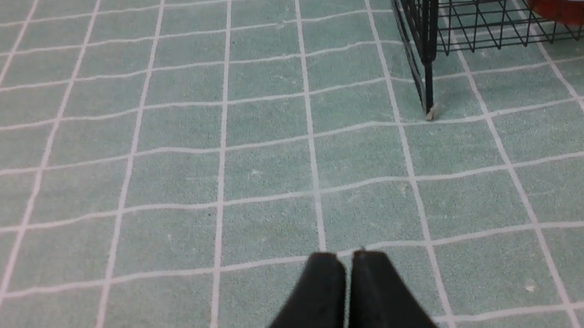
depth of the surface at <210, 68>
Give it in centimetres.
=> It's 41.3 cm away.
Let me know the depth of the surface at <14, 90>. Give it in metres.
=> About 0.414 m.
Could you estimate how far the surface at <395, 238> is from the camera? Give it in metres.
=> Depth: 0.297 m.
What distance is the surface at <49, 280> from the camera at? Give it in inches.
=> Roughly 11.8 in from the viewpoint.
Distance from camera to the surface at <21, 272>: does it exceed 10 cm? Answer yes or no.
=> yes
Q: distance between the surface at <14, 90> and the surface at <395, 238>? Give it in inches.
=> Roughly 10.2 in.
